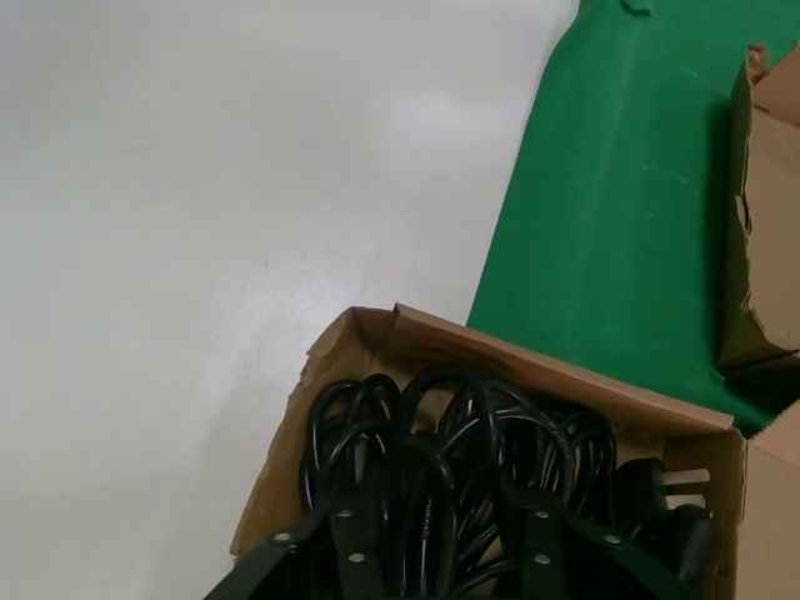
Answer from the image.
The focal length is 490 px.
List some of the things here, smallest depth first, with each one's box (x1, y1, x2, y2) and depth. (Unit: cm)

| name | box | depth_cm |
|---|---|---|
| brown cardboard box | [231, 306, 800, 600] | 23.0 |
| brown cardboard box | [719, 46, 800, 400] | 27.0 |
| green sheet | [469, 0, 800, 431] | 32.1 |

